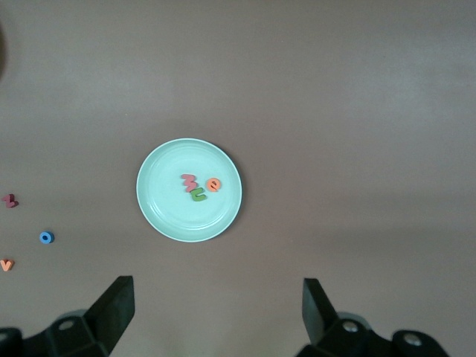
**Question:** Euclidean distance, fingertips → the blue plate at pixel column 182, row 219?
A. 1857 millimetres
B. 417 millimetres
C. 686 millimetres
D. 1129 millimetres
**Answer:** B. 417 millimetres

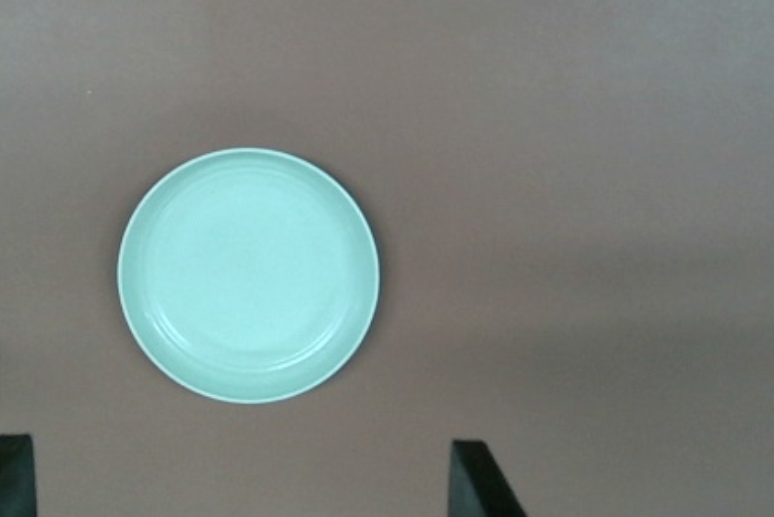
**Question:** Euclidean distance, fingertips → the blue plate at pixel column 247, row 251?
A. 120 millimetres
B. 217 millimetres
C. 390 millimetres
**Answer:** C. 390 millimetres

